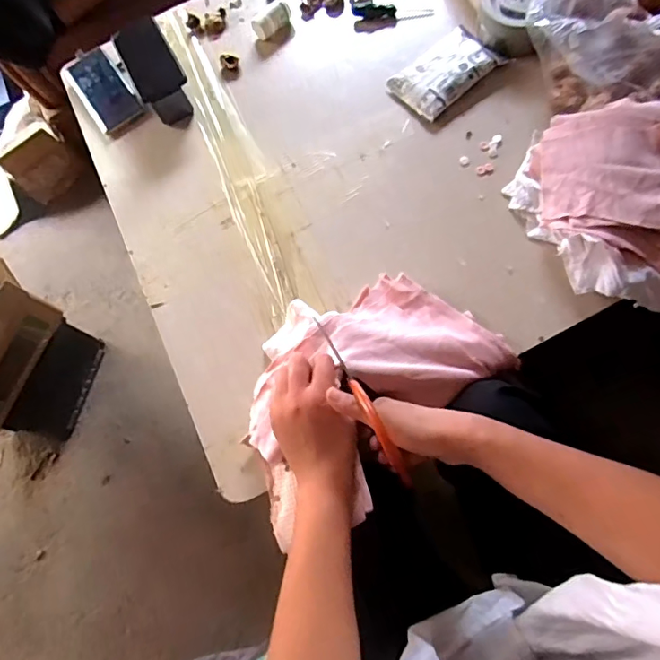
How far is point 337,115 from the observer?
71.6 centimetres

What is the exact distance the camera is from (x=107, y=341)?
117.4 cm

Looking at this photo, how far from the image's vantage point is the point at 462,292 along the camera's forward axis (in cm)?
61.2

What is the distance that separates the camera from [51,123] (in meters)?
1.204

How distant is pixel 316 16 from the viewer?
0.774m

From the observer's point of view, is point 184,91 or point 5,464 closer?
point 184,91

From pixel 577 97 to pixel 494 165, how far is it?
128 millimetres

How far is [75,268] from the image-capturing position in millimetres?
1221

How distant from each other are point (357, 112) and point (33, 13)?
717 millimetres

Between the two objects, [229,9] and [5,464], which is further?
[5,464]

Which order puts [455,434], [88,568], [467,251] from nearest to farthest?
1. [455,434]
2. [467,251]
3. [88,568]

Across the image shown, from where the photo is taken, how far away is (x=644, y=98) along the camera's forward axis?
0.595 metres

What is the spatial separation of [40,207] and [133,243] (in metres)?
0.782

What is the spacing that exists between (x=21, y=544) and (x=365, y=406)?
0.990 meters

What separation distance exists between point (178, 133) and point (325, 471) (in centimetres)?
55.5

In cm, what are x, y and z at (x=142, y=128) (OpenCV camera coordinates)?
(-28.6, -30.6, 76.7)

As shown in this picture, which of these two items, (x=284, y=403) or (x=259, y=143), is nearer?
(x=284, y=403)

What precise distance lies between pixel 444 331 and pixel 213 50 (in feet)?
1.904

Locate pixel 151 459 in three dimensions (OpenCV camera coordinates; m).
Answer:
(-0.373, 0.271, 1.066)

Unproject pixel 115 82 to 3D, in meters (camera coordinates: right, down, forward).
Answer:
(-0.337, -0.388, 0.791)

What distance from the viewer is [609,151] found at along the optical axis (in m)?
0.569

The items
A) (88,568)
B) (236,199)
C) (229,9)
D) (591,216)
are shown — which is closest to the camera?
(591,216)

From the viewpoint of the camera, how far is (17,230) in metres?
1.300
